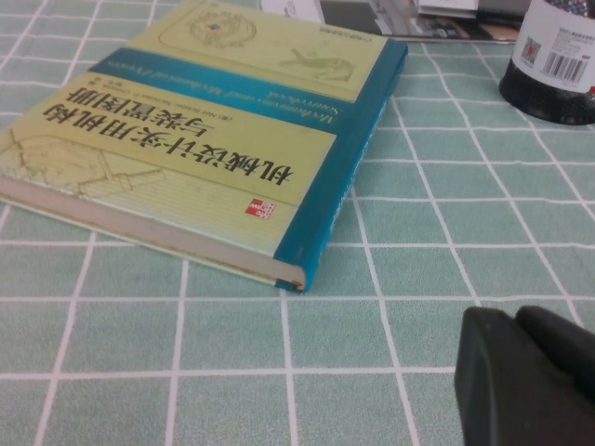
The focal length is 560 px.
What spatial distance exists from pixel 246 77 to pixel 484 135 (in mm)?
176

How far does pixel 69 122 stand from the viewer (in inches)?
13.31

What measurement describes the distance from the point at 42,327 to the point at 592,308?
26.7 centimetres

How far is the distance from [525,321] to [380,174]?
0.862 ft

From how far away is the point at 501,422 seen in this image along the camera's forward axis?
0.075m

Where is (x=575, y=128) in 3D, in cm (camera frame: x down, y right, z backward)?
(-7.6, 21.2, -42.4)

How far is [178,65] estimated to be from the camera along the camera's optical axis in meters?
0.403

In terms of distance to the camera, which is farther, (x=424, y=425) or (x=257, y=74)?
(x=257, y=74)

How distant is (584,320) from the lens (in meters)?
0.282

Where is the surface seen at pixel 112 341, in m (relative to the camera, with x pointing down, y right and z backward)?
(0.050, -0.080, -0.253)

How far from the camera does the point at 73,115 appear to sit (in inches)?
13.52

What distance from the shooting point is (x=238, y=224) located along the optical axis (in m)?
0.284

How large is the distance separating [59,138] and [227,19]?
8.23 inches

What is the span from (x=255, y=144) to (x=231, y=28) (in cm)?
16.9

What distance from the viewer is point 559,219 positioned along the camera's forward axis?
0.341 m

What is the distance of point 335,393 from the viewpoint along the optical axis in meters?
0.242

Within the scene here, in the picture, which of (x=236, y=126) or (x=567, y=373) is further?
(x=236, y=126)

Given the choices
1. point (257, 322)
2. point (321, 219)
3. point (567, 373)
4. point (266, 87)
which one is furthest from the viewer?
point (266, 87)

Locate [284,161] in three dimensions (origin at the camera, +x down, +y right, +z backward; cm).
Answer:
(-4.0, -0.4, -32.6)

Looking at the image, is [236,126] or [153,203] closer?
[153,203]

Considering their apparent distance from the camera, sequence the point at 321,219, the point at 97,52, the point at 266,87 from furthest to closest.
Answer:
the point at 97,52 → the point at 266,87 → the point at 321,219

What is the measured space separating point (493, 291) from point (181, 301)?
0.521 feet

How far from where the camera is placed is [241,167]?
0.318 meters
